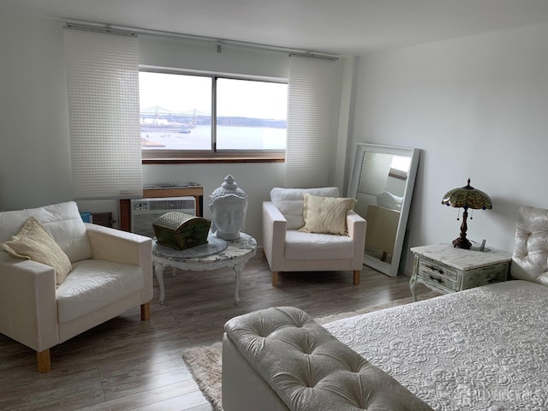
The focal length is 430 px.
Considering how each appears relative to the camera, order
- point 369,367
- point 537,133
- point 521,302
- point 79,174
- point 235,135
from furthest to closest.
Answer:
point 235,135
point 79,174
point 537,133
point 521,302
point 369,367

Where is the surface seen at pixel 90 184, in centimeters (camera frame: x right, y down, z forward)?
(-160, -18, 374)

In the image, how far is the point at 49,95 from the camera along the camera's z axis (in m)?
3.60

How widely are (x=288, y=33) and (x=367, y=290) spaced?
230cm

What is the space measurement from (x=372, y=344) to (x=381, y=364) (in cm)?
15

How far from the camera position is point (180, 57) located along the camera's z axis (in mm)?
4000

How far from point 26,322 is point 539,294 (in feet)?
9.62

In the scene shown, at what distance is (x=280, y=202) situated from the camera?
13.9 ft

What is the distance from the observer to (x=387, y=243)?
420cm

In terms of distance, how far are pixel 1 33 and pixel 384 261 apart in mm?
3827

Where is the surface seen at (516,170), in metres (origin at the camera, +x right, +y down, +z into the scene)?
(1.77, -0.25, 3.14)

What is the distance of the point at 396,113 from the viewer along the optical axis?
4.20 metres

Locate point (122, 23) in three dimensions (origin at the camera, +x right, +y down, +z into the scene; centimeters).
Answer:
(-122, -147, 347)

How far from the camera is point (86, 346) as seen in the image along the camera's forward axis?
8.80ft

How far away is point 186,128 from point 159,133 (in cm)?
27

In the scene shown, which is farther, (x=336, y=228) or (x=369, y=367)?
(x=336, y=228)

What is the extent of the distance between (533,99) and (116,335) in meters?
3.28

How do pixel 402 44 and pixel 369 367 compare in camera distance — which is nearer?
pixel 369 367

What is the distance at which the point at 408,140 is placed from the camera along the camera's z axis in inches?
160

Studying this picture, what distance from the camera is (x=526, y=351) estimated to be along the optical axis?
192cm

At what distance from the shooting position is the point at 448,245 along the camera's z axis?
3303 millimetres

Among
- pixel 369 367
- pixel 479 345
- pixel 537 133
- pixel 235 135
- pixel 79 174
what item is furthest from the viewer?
pixel 235 135

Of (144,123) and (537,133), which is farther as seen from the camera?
(144,123)
